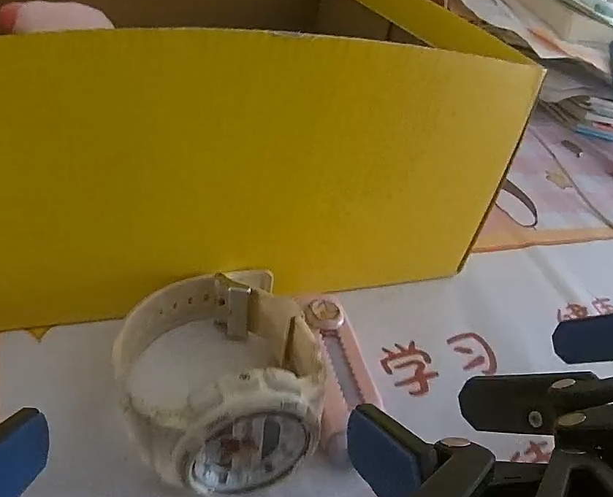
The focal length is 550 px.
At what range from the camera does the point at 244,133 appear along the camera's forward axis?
17.2 cm

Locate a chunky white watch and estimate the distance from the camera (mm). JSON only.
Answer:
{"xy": [225, 407], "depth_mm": 137}

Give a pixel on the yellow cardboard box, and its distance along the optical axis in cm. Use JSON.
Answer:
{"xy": [199, 144], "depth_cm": 16.8}

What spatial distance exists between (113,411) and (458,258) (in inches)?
7.13

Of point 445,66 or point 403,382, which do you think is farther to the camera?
point 403,382

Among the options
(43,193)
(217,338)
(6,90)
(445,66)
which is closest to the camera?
(6,90)

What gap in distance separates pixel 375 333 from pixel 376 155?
7.9cm

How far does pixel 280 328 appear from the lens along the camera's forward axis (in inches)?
7.80

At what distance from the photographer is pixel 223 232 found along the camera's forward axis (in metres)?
0.20

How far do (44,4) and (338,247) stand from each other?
0.699 feet

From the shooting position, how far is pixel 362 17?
12.67 inches

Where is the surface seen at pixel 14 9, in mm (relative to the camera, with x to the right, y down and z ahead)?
(-158, -140, 256)

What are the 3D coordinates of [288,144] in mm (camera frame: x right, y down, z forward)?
(-5, -35, 181)

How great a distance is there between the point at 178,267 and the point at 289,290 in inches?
2.11

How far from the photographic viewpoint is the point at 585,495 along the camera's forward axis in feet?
0.27

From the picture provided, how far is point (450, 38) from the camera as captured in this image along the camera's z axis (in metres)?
0.26

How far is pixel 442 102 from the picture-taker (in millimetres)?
196

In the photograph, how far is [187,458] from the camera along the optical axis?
0.453ft

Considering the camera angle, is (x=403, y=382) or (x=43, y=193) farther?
(x=403, y=382)
